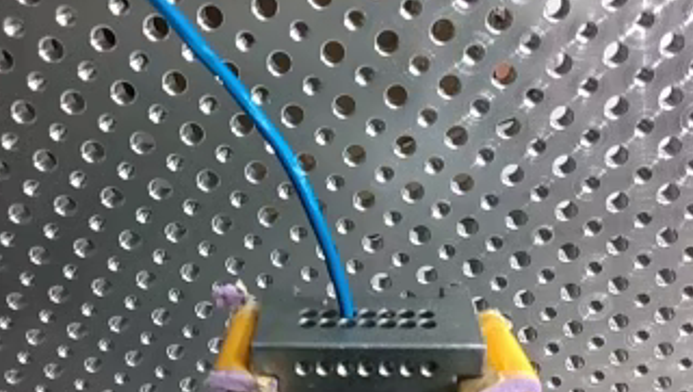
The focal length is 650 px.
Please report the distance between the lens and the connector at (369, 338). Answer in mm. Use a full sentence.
Measured from the camera, the connector at (369, 338) is 133 mm away.
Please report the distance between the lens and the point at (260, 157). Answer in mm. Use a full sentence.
Measured from the camera, the point at (260, 157) is 258 mm away.
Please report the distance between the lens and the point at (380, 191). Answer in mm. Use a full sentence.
Measured from the camera, the point at (380, 191) is 263 mm away.
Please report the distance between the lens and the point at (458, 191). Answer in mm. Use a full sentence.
Measured from the camera, the point at (458, 191) is 263 mm away.
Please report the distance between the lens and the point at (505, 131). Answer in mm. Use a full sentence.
Measured from the camera, the point at (505, 131) is 254 mm away.
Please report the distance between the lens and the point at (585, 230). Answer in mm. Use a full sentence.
Measured from the camera, the point at (585, 230) is 270 mm away.
